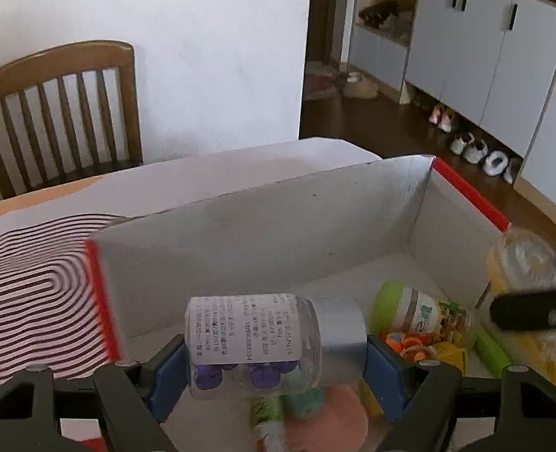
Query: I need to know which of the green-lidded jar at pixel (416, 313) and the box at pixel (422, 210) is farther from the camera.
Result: the box
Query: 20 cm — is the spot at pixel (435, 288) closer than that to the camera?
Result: no
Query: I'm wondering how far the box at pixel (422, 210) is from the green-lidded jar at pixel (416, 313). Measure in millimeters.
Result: roughly 113 mm
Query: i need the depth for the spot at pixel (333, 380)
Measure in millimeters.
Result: roughly 138 mm
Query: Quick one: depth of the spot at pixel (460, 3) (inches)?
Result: roughly 70.3 in
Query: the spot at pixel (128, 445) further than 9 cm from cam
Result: no
